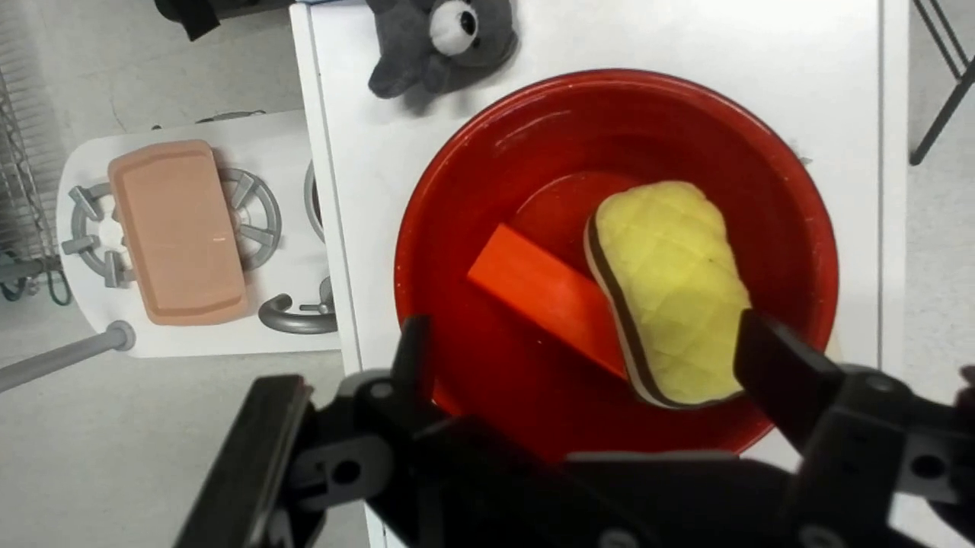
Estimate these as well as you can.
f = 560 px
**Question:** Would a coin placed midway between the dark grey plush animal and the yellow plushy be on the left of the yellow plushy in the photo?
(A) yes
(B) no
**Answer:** A

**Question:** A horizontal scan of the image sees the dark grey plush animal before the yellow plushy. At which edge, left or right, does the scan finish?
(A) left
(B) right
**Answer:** B

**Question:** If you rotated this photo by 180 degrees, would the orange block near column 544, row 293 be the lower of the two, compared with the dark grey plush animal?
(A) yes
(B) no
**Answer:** B

